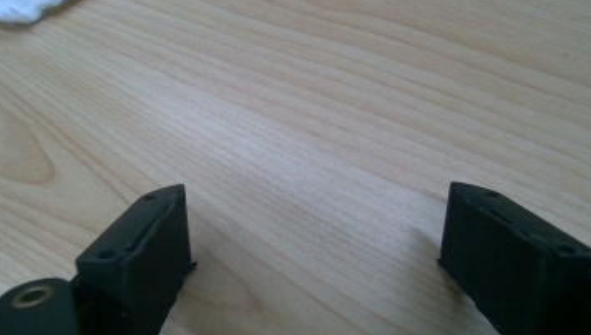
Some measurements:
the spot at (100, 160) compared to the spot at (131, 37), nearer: The spot at (100, 160)
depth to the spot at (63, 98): 0.13 m
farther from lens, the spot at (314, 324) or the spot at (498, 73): The spot at (498, 73)
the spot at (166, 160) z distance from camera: 0.12 m
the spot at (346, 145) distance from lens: 0.12 m
